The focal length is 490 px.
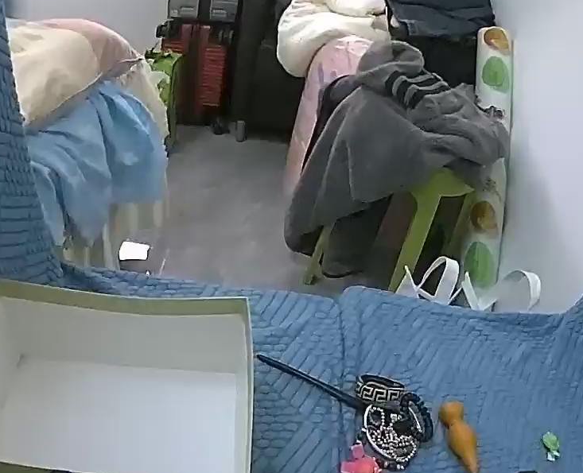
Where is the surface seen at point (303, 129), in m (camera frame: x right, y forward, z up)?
(0.034, 1.395, 0.313)

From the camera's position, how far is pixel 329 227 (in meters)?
1.155

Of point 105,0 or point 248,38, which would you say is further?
point 105,0

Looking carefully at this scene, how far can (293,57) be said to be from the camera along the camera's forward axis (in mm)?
1408

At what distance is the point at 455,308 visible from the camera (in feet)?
2.088

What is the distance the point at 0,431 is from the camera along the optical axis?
1.219 feet

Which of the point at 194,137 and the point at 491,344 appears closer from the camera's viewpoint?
the point at 491,344

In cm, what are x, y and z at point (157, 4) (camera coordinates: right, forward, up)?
(-62.5, 211.3, 114.5)

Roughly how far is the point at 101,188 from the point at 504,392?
0.629m

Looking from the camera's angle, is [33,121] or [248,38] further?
[248,38]

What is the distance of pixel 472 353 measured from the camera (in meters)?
0.573

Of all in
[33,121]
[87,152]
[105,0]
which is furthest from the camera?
[105,0]

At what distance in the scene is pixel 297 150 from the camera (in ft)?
4.742

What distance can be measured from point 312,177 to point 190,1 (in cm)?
94.2

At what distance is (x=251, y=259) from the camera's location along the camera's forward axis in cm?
130.0

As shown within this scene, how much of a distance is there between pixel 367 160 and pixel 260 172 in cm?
77.6

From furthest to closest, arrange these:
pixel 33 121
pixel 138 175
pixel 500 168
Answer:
pixel 500 168, pixel 138 175, pixel 33 121

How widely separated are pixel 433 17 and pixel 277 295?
100.5cm

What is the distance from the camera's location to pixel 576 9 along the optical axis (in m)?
0.861

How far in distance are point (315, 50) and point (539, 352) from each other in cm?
103.6

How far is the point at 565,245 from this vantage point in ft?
2.774

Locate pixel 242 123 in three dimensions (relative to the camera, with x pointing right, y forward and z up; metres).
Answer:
(-0.182, 1.832, 0.435)

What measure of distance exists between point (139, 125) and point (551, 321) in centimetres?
72.0
